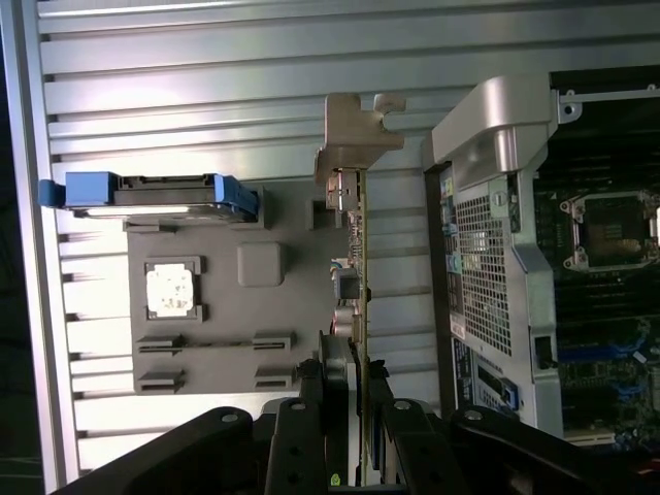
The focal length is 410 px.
**Compute the norm of the vector from the point at <66, 263> to the point at <190, 29>.
Options: 0.268 metres | 0.461 metres | 0.793 metres**
0.268 metres

**Compute the norm of the vector from the point at <256, 260> to the point at <175, 353>.
Options: 0.395 metres | 0.180 metres**
0.180 metres

**Compute the norm of the vector from the point at <454, 191> to the point at <220, 366>.
Options: 0.131 metres | 0.062 metres | 0.277 metres**
0.277 metres

**Tell me the distance between the camera and the point at <256, 260>.
Options: 0.119 metres | 0.568 metres | 0.260 metres**
0.260 metres

**How far off is the point at <220, 366> from whoever took this picture?
Options: 0.399 metres | 0.175 metres | 0.264 metres | 0.115 metres**
0.399 metres

**Depth to the point at <175, 353>, please.
Options: 0.219 metres | 0.126 metres | 0.381 metres | 0.661 metres**
0.381 metres

**Give the depth of the point at <190, 29> relative to the camera.
Options: 4.244 metres | 0.405 metres | 0.886 metres | 1.939 metres**
0.405 metres

